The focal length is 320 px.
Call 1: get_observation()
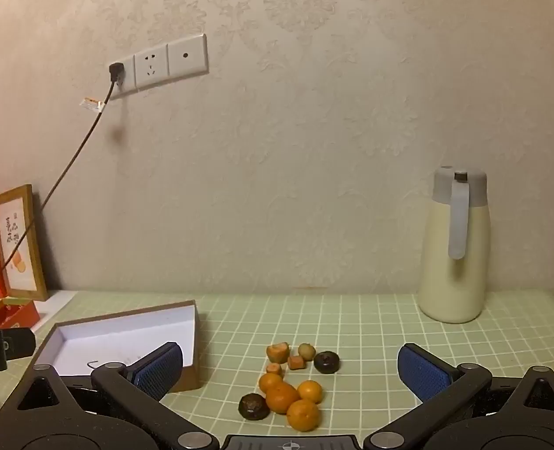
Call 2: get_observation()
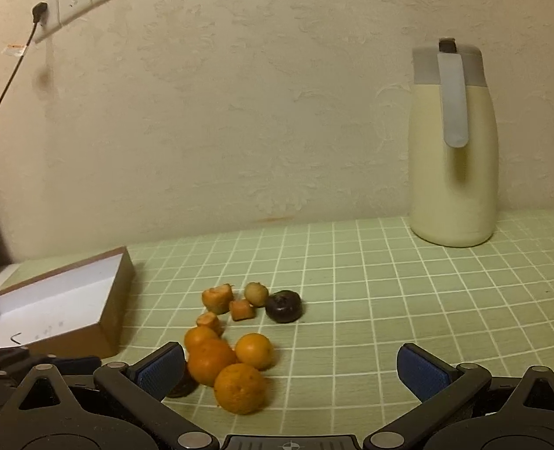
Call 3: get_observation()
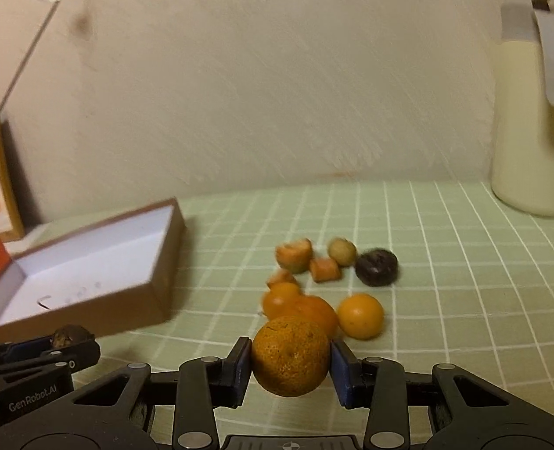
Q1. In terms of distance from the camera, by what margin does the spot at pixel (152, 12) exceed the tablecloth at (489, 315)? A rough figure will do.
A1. 9 in.

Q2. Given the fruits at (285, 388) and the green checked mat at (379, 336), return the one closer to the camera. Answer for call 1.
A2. The fruits.

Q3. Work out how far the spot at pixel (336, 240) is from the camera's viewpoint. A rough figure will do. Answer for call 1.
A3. 26 in.

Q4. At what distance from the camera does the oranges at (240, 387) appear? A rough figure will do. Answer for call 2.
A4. 9 in.

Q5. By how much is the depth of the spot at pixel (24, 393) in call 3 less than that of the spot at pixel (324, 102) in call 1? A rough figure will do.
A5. 20 in.

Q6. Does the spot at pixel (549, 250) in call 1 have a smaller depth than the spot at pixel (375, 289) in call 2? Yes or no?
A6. No.

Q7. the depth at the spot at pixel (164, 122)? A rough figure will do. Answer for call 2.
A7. 21 in.

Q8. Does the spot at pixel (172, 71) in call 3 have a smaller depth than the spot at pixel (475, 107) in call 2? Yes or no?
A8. No.

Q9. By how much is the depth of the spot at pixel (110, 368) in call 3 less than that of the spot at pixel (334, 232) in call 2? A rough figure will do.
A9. 10 in.

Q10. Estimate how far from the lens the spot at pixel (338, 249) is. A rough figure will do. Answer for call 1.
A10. 27 in.

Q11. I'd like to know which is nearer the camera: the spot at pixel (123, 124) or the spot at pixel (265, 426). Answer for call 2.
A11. The spot at pixel (265, 426).

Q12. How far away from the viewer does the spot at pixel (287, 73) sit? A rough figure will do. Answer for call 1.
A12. 24 in.

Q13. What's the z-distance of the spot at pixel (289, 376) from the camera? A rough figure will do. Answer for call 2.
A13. 10 in.

